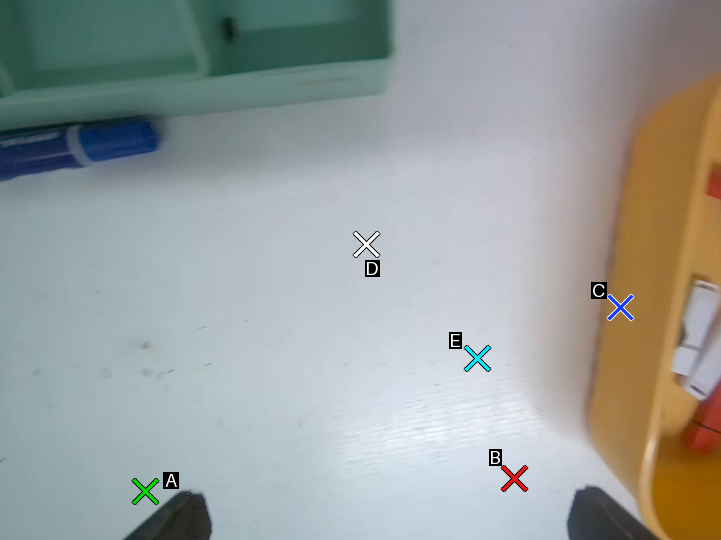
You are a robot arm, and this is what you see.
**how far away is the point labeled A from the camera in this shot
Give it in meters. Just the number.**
0.238

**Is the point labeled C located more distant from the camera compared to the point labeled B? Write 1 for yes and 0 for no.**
0

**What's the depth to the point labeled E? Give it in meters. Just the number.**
0.231

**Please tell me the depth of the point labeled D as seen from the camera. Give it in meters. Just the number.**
0.223

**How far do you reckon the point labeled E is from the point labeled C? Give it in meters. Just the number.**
0.085

